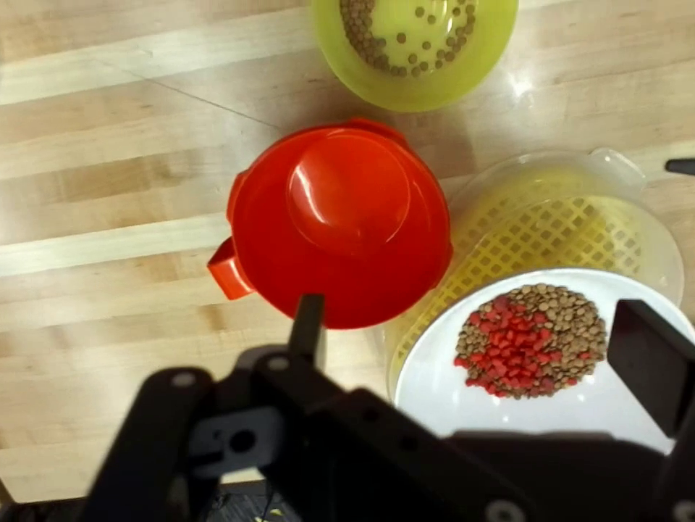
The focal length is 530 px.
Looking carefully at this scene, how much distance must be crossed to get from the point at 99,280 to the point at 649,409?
16.89 inches

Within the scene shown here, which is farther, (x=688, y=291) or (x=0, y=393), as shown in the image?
(x=0, y=393)

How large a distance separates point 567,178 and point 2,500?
64.1 centimetres

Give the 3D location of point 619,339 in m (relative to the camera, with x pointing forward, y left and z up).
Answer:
(0.154, -0.081, -0.023)

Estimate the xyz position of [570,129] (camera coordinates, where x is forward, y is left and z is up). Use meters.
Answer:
(0.375, -0.161, 0.095)

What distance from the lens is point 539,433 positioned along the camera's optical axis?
37.3 cm

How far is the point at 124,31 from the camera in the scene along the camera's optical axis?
0.367 metres

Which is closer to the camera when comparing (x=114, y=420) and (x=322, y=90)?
(x=322, y=90)

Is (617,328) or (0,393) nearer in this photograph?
(617,328)

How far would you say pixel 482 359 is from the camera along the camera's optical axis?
1.180 ft

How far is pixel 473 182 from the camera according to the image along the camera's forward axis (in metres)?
0.395

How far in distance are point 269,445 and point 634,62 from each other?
364 millimetres

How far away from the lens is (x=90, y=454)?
54.6 centimetres

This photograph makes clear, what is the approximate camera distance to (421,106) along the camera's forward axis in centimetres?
33.5

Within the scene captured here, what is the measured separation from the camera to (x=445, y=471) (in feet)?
0.249

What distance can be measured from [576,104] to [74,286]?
422mm

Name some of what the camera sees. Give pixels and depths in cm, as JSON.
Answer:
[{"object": "wooden bench", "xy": [71, 320], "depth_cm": 47.5}, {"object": "shallow round white bowl", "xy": [555, 413], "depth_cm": 37.0}, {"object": "glossy red-orange plastic bowl", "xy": [345, 278], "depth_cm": 38.0}]

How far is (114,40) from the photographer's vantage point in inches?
14.58
